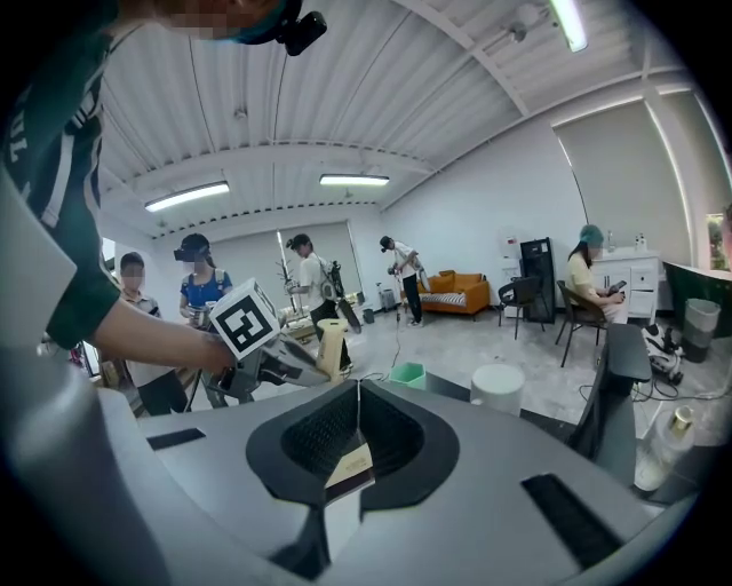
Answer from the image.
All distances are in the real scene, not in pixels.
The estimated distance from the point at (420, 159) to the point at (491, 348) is 10.1 feet.
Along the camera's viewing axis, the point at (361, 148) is 6.6 feet out.
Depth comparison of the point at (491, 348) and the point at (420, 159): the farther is the point at (420, 159).
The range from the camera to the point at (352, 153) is 6.5 feet.
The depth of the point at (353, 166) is 7.4 feet.
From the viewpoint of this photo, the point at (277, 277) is 11.5 feet away.
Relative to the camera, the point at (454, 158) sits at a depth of 7.1 feet.
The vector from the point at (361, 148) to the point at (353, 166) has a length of 1.0 feet.
